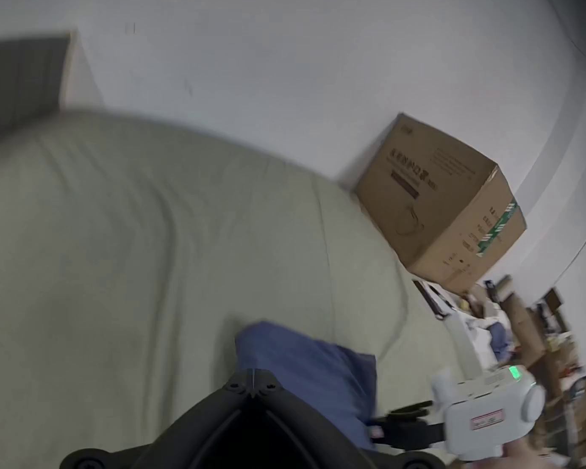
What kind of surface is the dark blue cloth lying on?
It is lying on a wide surface covered with pale green fabric.

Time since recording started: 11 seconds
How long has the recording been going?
11 seconds

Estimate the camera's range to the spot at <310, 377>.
About 272 mm from the camera.

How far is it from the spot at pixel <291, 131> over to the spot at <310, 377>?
Just about 1001 mm.

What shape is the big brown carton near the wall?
It is a rectangular box shape.

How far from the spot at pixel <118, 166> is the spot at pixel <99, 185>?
Straight line: 95 mm.

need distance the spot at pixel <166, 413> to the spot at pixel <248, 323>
Around 161 mm.

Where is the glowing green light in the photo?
It is on the white device at the lower right.

